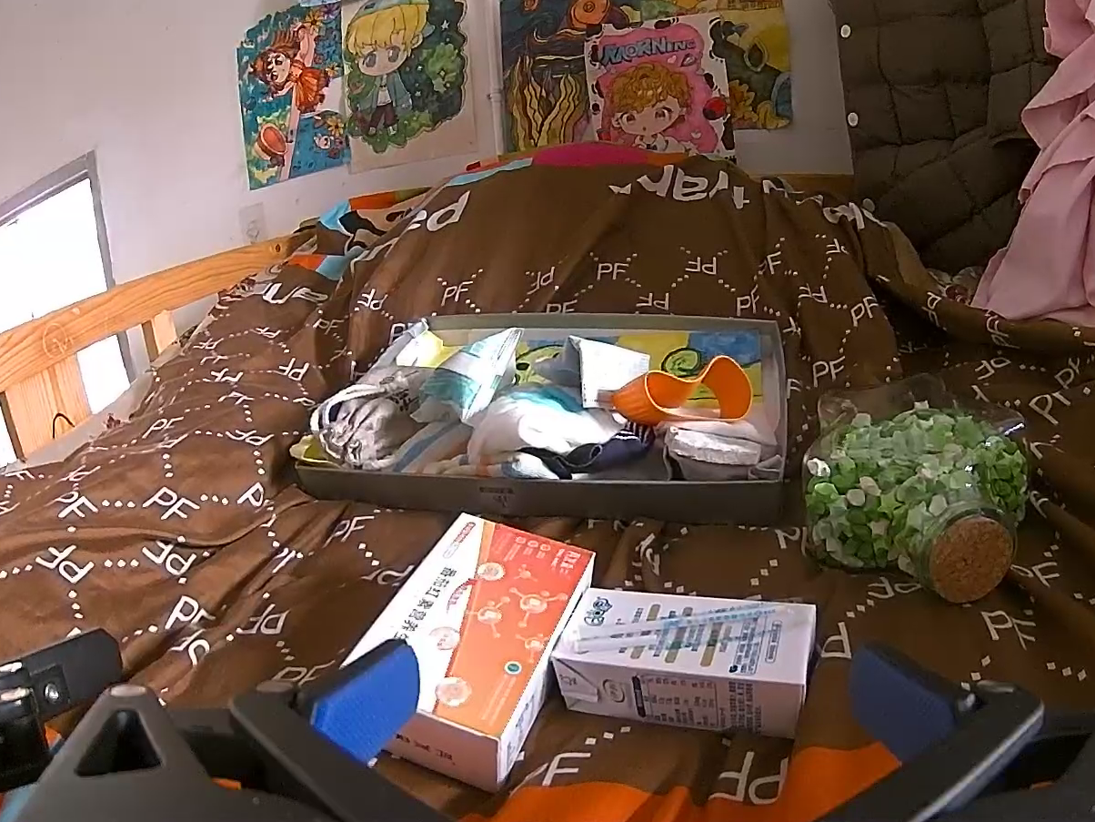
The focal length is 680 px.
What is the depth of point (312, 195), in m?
1.132
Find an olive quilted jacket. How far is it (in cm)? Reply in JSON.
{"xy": [945, 50], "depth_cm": 64.7}
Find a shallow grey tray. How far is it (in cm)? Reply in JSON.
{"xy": [535, 502], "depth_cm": 42.6}
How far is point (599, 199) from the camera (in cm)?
75.0
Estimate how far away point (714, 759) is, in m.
0.261
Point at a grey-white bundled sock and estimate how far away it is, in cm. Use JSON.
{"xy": [357, 425], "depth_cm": 45.7}
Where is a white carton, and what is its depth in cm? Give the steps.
Pixel: (690, 660)
Opposite edges: (556, 650), (809, 672)
Size in the image = sqrt((809 - 556)**2 + (672 - 650)**2) = 254 px
Real size ~ 10.8 cm
Depth = focal length * real size / size in the image = 680 * 10.8 / 254 = 28.9 cm
